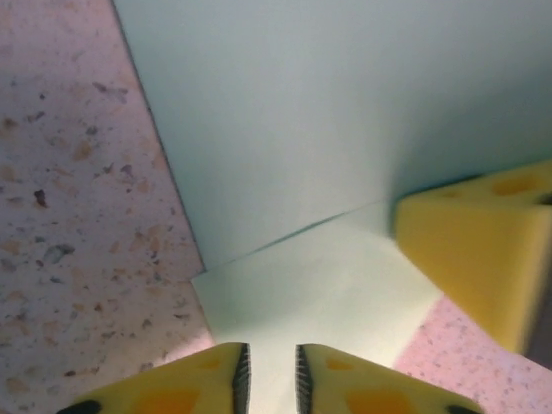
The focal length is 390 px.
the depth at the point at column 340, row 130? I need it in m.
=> 0.113 m
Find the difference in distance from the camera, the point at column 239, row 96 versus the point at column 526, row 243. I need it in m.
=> 0.021 m
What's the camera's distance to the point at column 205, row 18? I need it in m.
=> 0.088 m
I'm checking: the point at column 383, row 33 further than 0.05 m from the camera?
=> yes
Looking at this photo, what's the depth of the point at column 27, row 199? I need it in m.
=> 0.076 m
